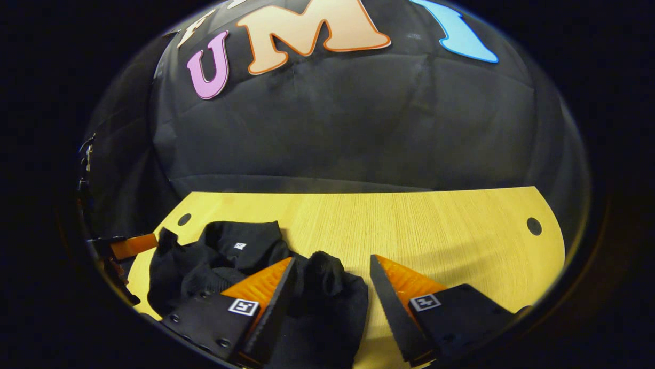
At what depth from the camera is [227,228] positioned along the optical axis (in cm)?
26.7

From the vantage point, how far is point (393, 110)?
13.73 inches

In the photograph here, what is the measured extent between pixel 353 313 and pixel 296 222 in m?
0.182

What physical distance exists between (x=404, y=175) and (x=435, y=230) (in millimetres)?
233

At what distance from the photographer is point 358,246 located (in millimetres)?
214

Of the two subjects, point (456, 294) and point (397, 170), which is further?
point (397, 170)

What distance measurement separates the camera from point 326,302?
143 mm

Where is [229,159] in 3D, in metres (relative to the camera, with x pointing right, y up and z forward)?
(-0.342, 0.107, 0.548)

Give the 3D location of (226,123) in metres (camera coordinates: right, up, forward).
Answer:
(-0.327, 0.233, 0.478)

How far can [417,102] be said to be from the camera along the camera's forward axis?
0.319m

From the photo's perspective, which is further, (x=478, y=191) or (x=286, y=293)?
(x=478, y=191)

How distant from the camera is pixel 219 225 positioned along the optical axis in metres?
0.268

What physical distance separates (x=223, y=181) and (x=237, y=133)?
23.7 cm

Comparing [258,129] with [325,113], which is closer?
[325,113]

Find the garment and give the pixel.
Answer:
(324, 306)

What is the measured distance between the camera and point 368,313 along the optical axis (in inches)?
5.15

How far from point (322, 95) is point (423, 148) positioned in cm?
27.9

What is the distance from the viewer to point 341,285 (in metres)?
0.154
